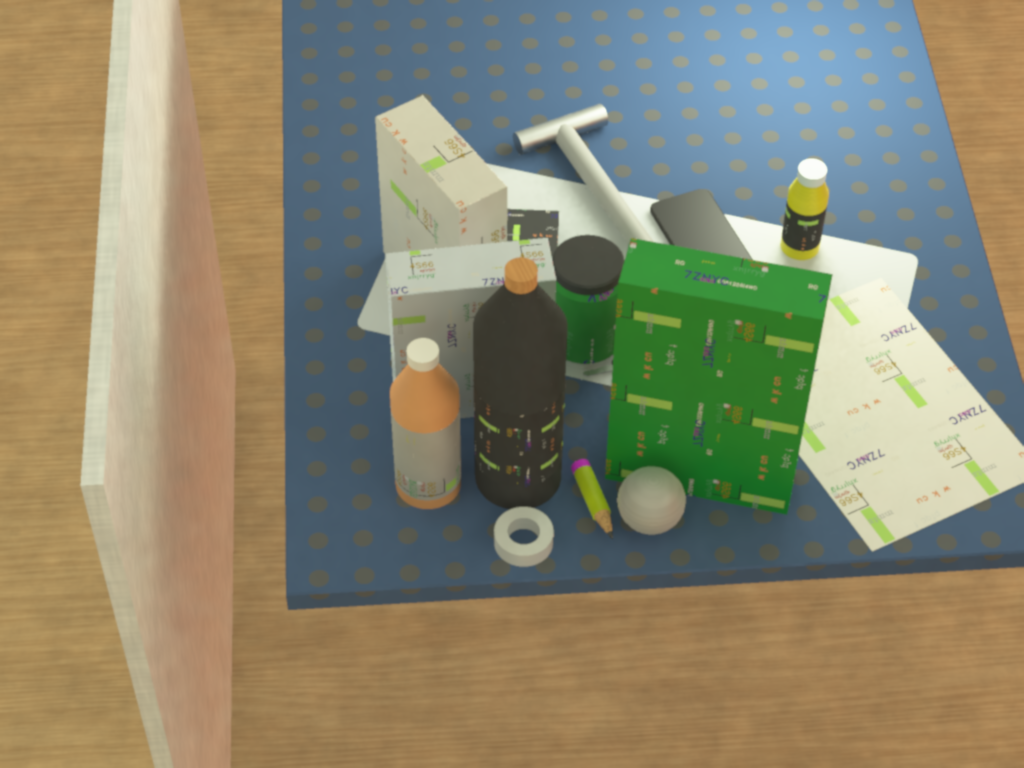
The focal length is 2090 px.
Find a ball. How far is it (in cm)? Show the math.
Location: (651, 500)
Edge pixels: (618, 500), (685, 500)
Size in pixels = 685 - 618 = 67 px
Actual size: about 6.5 cm
Distance from the camera = focal length * actual size / size in pixels = 2090 * 6.5 / 67 = 202.8 cm
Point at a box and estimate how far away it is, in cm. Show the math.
Location: (713, 371)
Edge pixels: (613, 357), (809, 394)
Size in pixels = sqrt((809 - 613)^2 + (394 - 357)^2) = 199 px
Actual size: about 18.5 cm
Distance from the camera = focal length * actual size / size in pixels = 2090 * 18.5 / 199 = 194.3 cm
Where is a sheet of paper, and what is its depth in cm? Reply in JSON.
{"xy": [898, 422], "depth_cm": 216.5}
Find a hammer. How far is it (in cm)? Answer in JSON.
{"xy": [584, 162], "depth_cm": 236.4}
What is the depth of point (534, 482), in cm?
206.1
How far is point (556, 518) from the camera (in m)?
2.09
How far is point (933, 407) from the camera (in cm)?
217.8
